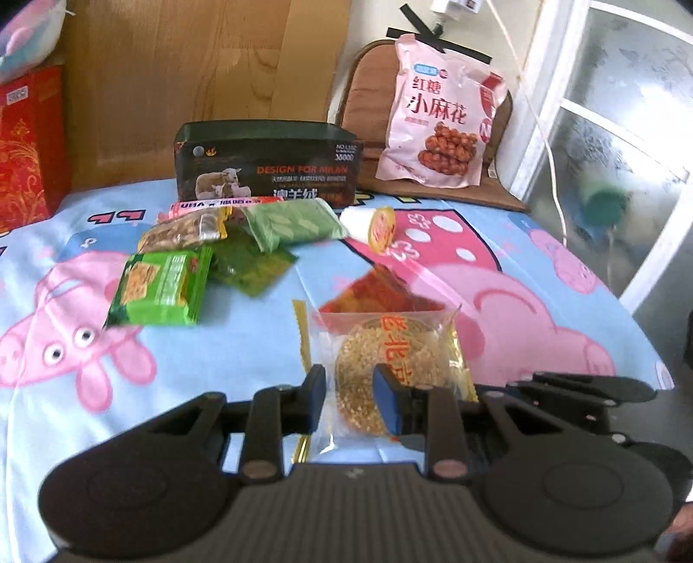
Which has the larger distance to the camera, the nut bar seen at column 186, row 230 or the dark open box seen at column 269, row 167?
The dark open box is further.
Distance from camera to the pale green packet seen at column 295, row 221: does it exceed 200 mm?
yes
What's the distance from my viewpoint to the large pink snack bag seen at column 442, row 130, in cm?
Maybe 42.3 cm.
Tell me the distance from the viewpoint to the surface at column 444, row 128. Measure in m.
I'd say 0.421 m.
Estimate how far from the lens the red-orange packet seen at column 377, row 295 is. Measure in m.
0.249 m, roughly.
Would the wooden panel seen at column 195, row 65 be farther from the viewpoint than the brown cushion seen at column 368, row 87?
no
